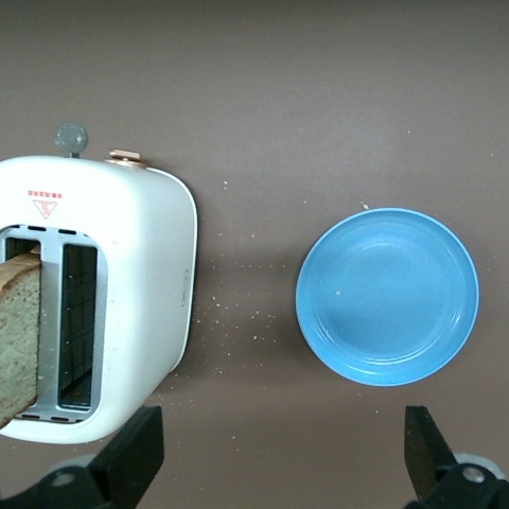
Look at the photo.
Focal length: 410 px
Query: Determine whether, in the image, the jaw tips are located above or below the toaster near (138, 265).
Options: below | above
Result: below
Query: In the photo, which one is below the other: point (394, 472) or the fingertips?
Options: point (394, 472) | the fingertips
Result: point (394, 472)
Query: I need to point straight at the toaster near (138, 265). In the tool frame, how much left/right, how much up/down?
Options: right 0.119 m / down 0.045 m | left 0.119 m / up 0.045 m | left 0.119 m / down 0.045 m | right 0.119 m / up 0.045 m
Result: left 0.119 m / up 0.045 m
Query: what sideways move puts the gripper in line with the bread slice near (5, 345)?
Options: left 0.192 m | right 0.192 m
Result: left 0.192 m
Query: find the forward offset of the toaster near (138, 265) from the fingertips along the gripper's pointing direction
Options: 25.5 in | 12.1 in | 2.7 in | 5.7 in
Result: 5.7 in
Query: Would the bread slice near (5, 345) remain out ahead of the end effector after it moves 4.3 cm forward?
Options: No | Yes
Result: Yes
